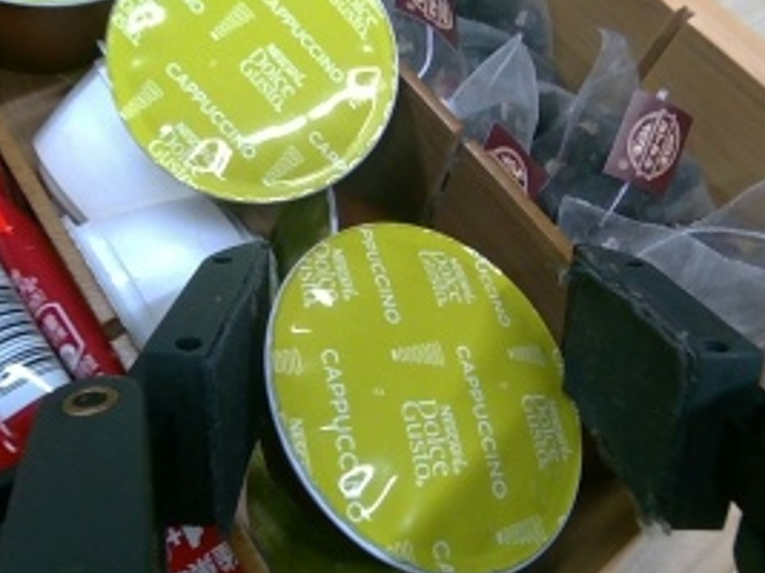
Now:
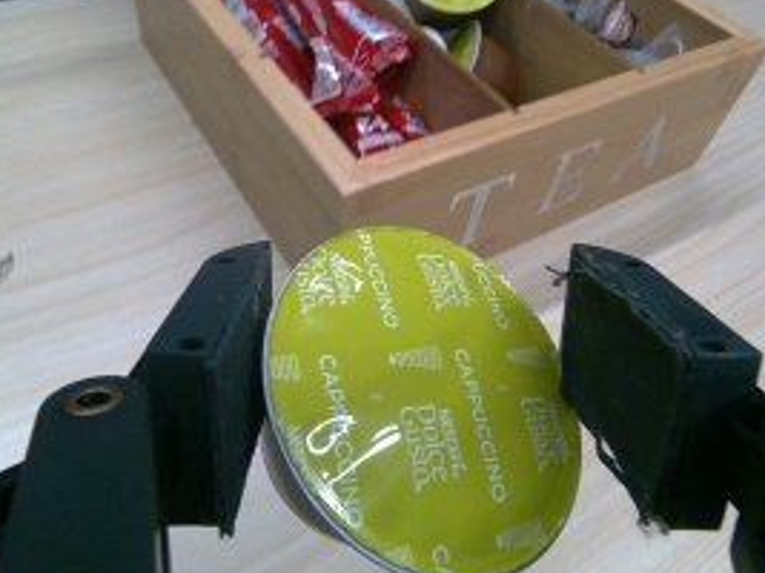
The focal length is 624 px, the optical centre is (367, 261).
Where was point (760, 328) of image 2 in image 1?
out of view
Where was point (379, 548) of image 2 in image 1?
moved
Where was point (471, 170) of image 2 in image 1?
out of view
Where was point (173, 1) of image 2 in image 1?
out of view
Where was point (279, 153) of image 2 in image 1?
out of view
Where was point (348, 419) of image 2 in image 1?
moved
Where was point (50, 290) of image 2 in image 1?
out of view
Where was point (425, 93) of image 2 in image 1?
hidden
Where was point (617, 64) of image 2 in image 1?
hidden
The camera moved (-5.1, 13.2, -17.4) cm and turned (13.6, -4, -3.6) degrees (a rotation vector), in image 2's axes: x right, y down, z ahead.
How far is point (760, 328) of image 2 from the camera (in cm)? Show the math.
Same point in image 1: out of view, so can't triangulate
Depth: about 27.0 cm
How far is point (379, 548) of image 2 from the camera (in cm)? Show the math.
Same point in image 1: it moved, so can't triangulate
Depth: about 7.7 cm
